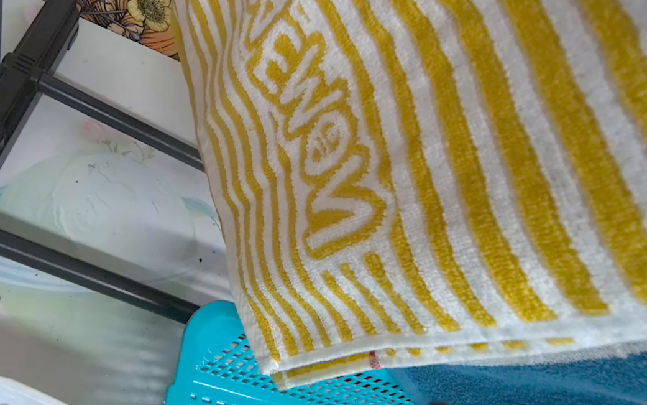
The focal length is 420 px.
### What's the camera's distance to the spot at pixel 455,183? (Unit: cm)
13.3 centimeters.

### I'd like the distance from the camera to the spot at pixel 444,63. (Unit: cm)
13.5 centimeters.

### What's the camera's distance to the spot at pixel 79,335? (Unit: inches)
12.5 inches.

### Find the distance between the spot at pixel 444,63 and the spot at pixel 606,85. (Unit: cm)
4.1 centimeters.

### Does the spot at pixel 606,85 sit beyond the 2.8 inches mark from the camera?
Yes.

